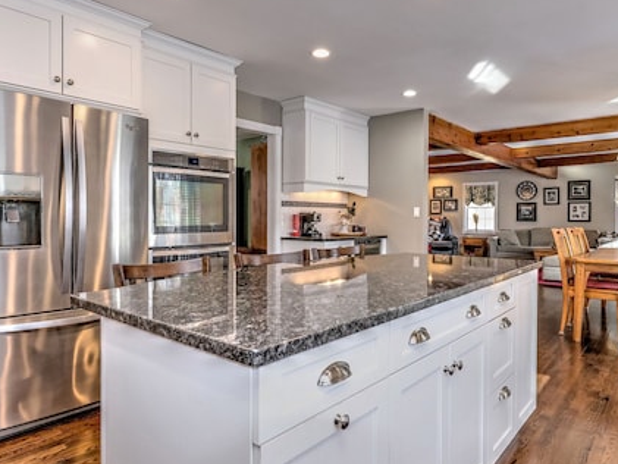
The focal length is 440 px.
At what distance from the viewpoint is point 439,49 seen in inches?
127

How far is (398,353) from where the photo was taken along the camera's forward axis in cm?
125

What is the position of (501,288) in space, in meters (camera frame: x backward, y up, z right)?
(-1.97, -0.25, 0.87)

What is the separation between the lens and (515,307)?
2.13m

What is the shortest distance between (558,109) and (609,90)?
0.80 m

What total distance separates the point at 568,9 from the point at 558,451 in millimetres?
2431

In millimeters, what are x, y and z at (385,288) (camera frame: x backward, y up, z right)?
(-1497, -190, 260)

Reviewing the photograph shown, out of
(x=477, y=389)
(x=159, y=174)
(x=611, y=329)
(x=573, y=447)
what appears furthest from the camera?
(x=611, y=329)

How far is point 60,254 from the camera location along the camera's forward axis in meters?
2.44

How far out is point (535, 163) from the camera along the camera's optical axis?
8778 mm

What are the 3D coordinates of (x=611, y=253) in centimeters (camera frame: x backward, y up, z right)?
(-436, -21, 306)

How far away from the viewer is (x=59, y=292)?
244 centimetres

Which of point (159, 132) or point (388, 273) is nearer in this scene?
point (388, 273)

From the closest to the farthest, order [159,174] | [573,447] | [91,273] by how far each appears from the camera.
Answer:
[573,447]
[91,273]
[159,174]

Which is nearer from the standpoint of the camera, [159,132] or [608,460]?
[608,460]

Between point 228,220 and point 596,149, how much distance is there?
20.2ft

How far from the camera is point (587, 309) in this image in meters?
5.20

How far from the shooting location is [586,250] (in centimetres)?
476

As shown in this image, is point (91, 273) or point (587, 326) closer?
point (91, 273)

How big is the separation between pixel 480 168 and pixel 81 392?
9914 millimetres

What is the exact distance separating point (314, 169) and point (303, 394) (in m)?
3.88

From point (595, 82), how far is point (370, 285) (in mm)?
3728

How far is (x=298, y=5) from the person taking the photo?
2.60 meters
